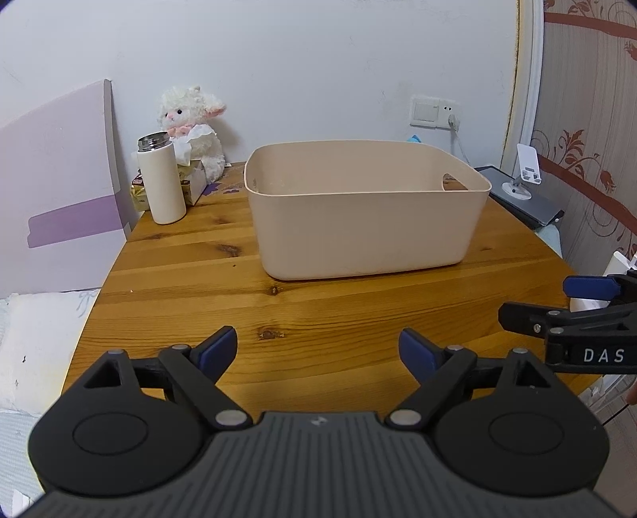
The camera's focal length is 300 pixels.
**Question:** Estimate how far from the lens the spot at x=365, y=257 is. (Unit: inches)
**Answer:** 13.1 inches

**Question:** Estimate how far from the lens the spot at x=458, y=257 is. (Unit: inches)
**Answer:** 14.3 inches

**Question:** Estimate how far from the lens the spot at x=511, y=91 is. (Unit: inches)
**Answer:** 28.4 inches

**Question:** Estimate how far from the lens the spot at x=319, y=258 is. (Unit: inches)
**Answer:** 12.8 inches

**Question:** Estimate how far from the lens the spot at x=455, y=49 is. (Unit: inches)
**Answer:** 24.7 inches

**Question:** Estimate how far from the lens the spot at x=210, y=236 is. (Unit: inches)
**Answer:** 17.4 inches

